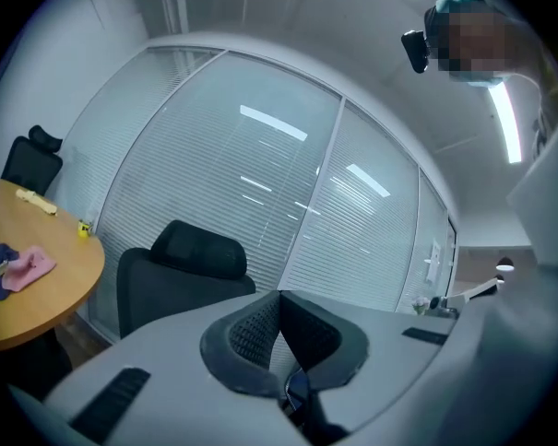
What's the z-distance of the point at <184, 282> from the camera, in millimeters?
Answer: approx. 404mm
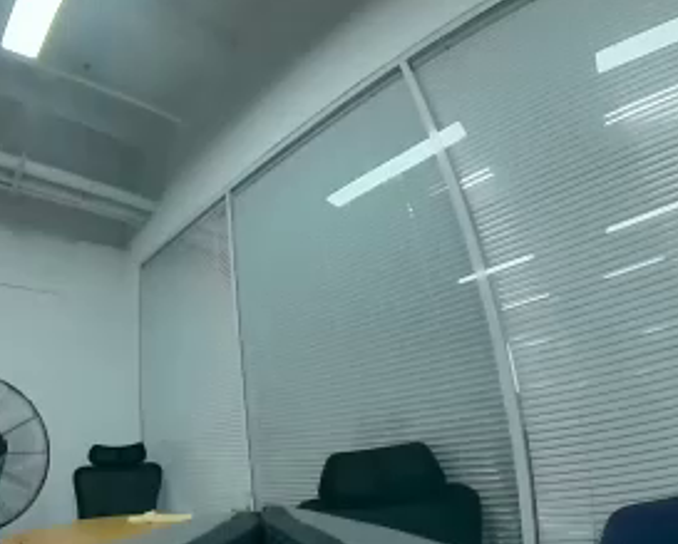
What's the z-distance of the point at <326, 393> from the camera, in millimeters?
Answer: approx. 1358mm
